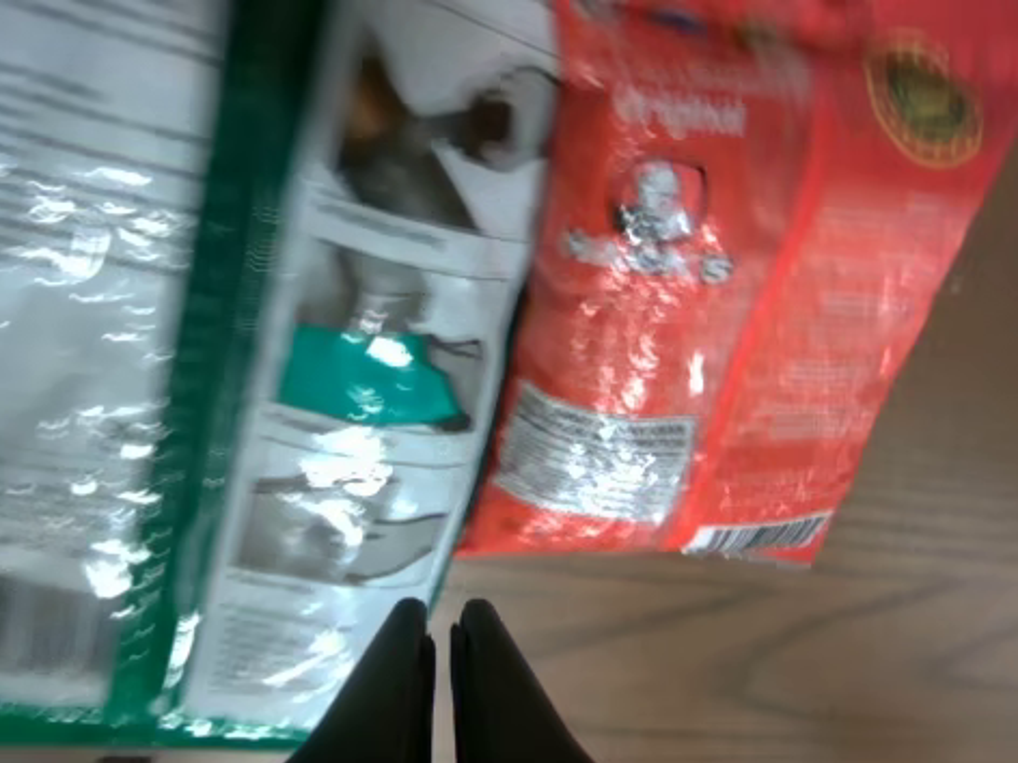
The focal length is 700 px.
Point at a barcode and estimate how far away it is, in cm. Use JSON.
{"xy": [792, 535], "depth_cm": 19.2}
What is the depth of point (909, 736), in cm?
30.6
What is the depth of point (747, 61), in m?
0.129
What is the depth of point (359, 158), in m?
0.134
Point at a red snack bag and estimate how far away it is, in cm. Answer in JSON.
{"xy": [773, 171], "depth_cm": 13.2}
